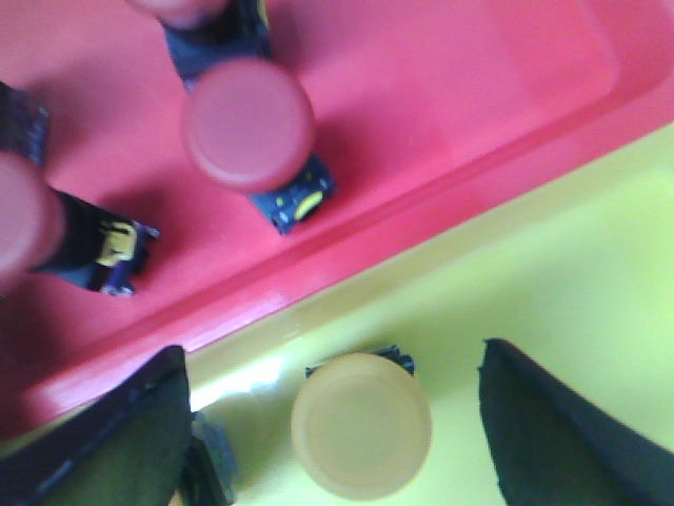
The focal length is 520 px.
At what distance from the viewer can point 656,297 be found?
0.707 feet

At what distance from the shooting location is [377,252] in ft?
0.63

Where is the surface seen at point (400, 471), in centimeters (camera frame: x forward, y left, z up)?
(13.9, -1.8, -6.1)

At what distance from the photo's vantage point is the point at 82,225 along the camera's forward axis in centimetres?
17.8

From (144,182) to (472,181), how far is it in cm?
14.0

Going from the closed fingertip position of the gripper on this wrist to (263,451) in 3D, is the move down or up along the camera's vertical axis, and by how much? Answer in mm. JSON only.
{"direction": "down", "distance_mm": 55}

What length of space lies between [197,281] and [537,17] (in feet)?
0.62

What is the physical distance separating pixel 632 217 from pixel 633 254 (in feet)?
0.05

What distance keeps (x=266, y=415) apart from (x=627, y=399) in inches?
5.76

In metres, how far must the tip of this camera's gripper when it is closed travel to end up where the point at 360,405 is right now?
0.03

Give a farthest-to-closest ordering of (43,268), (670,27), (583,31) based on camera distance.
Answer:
(583,31) → (670,27) → (43,268)

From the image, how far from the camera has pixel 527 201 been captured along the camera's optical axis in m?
0.22

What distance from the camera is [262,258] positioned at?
0.725ft

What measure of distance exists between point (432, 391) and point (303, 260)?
0.260ft

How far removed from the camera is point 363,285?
214 millimetres

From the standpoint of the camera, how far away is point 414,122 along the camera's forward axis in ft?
0.75

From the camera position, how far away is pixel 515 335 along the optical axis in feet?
0.71

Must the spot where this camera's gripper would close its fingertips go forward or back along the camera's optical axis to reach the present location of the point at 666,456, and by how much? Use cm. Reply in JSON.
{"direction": "back", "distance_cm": 4.5}

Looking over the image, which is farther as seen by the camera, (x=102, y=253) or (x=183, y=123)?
(x=102, y=253)

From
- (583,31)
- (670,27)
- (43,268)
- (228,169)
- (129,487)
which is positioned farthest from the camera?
(583,31)

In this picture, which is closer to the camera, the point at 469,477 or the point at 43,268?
the point at 43,268

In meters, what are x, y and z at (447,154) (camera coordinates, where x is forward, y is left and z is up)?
(0.225, -0.049, 0.037)

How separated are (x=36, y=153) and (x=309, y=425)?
0.566ft

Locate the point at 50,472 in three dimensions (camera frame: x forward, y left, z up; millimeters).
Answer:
(68, 37, -30)

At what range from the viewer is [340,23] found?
23.6 cm

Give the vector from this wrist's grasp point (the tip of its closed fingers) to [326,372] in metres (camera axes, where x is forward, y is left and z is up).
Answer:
(0.027, 0.005, -0.005)

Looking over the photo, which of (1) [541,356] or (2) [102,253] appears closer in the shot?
(2) [102,253]
